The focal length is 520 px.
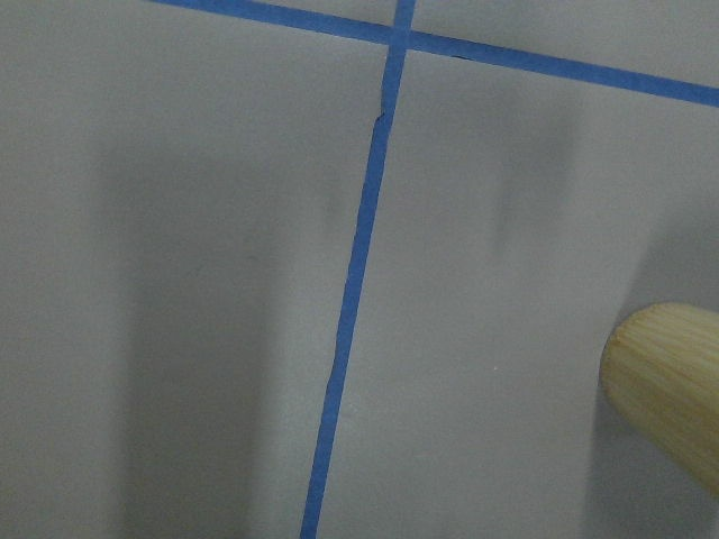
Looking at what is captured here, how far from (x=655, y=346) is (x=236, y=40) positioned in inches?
11.27

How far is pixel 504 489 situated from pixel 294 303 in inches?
6.98

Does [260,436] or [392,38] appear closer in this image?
[392,38]

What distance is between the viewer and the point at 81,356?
31.6cm

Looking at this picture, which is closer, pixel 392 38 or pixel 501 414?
pixel 392 38

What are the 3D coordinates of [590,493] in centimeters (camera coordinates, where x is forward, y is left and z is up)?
(32.9, -14.6, -14.3)

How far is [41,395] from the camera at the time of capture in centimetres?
31.9

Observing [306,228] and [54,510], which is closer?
[306,228]

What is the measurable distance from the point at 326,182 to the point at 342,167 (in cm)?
1.2

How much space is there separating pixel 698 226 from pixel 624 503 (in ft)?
0.589

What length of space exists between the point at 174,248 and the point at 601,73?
267 mm

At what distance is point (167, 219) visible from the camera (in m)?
0.306

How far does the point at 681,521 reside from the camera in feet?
1.088

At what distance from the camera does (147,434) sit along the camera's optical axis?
1.059 ft

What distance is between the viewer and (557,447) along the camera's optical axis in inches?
12.78

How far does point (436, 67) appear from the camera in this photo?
295 millimetres

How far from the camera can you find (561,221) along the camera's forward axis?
0.306 m

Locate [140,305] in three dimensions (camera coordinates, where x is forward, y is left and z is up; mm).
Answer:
(312, 132, -23)

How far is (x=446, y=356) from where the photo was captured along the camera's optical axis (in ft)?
1.040

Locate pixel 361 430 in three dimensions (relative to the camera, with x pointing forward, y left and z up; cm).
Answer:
(32.3, 0.0, -10.1)

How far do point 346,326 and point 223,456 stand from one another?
0.373 feet
